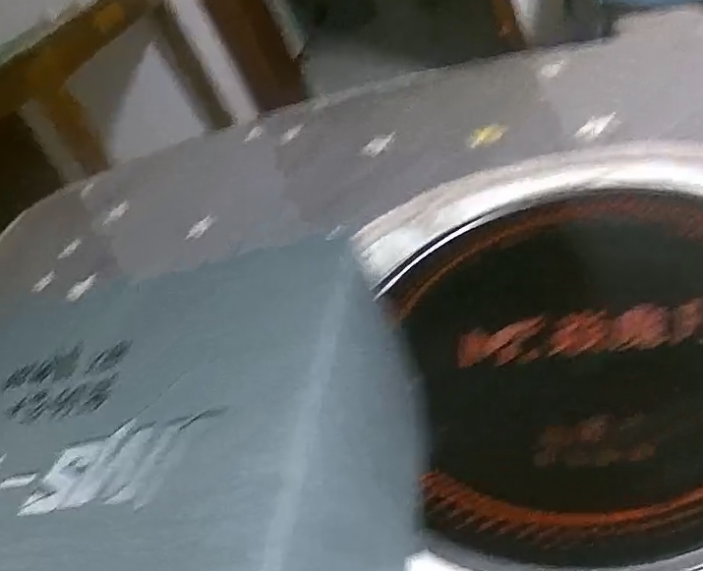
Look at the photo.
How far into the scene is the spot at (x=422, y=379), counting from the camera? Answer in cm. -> 31.3 cm
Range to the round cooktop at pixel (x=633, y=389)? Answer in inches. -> 10.5 in
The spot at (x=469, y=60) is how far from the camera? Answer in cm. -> 258.6 cm
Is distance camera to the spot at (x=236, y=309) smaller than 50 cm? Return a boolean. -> true
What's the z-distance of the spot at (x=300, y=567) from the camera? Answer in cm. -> 15.2 cm
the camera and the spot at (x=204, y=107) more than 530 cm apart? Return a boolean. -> false
